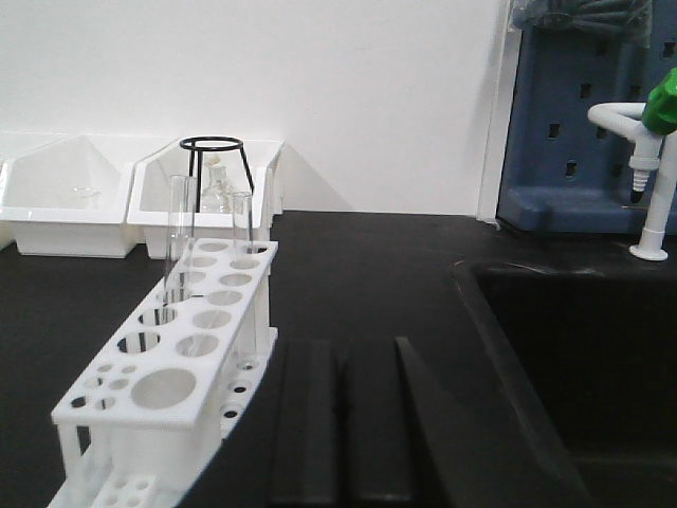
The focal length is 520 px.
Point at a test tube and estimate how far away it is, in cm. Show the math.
Pixel: (182, 185)
Edges: (176, 301), (184, 176)
Apparent span = sqrt((184 - 176)^2 + (301 - 176)^2) = 125 px
Actual span: about 8.4 cm
Depth = focal length * actual span / apparent span = 520 * 8.4 / 125 = 34.9 cm
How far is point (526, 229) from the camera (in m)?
0.735
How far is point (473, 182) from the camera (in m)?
0.829
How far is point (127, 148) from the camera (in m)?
0.806
